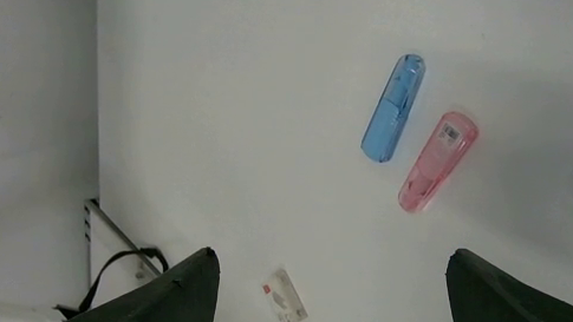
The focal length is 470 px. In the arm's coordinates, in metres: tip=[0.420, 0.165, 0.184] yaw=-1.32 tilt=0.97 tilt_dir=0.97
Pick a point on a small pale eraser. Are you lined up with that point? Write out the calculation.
Small pale eraser: at (284, 297)
Spot straight below the gripper: (551, 183)
Gap right in the image ≈ -0.251 m
Gap up in the image ≈ -0.147 m
Image right, in the arm's axes = (cos(yaw), sin(yaw)) = (cos(-1.32), sin(-1.32)) = (0.248, -0.969)
Image up, in the arm's axes = (-sin(yaw), cos(yaw)) = (0.969, 0.248)
Move = gap right * image right + gap up * image up = -0.251 * (0.248, -0.969) + (-0.147) * (0.969, 0.248) = (-0.205, 0.207) m
New position = tip + move = (0.420, 0.165) + (-0.205, 0.207) = (0.215, 0.372) m
Distance to move = sqrt((-0.205)^2 + 0.207^2) = 0.291 m
Lined up (within 0.02 m)? 0.291 >= 0.02, so no
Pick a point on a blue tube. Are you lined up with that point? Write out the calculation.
Blue tube: at (392, 125)
Spot straight below the gripper: (551, 183)
Gap right in the image ≈ -0.116 m
Gap up in the image ≈ 0.033 m
Image right, in the arm's axes = (cos(yaw), sin(yaw)) = (cos(-1.32), sin(-1.32)) = (0.248, -0.969)
Image up, in the arm's axes = (-sin(yaw), cos(yaw)) = (0.969, 0.248)
Move = gap right * image right + gap up * image up = -0.116 * (0.248, -0.969) + 0.033 * (0.969, 0.248) = (0.003, 0.121) m
New position = tip + move = (0.420, 0.165) + (0.003, 0.121) = (0.423, 0.286) m
Distance to move = sqrt(0.003^2 + 0.121^2) = 0.121 m
Lined up (within 0.02 m)? 0.121 >= 0.02, so no
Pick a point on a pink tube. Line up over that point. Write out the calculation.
Pink tube: at (438, 163)
Spot straight below the gripper: (551, 183)
Gap right in the image ≈ -0.075 m
Gap up in the image ≈ 0.007 m
Image right, in the arm's axes = (cos(yaw), sin(yaw)) = (cos(-1.32), sin(-1.32)) = (0.248, -0.969)
Image up, in the arm's axes = (-sin(yaw), cos(yaw)) = (0.969, 0.248)
Move = gap right * image right + gap up * image up = -0.075 * (0.248, -0.969) + 0.007 * (0.969, 0.248) = (-0.012, 0.074) m
New position = tip + move = (0.420, 0.165) + (-0.012, 0.074) = (0.408, 0.239) m
Distance to move = sqrt((-0.012)^2 + 0.074^2) = 0.075 m
Lined up to begin with (within 0.02 m)? 0.075 >= 0.02, so no
